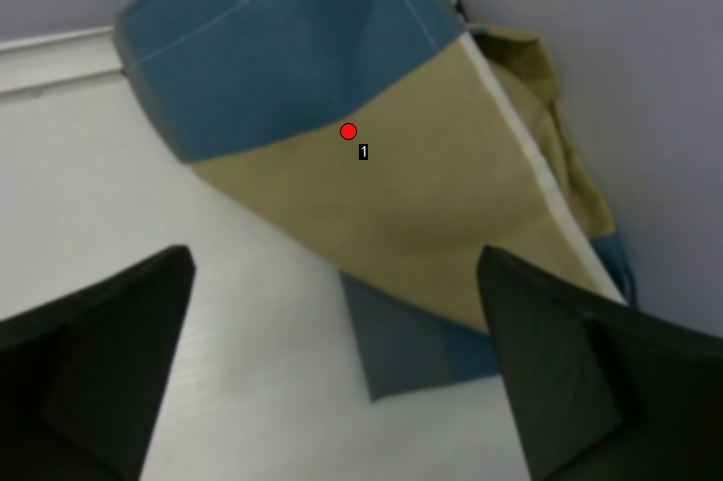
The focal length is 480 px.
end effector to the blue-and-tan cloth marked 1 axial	0.08 metres
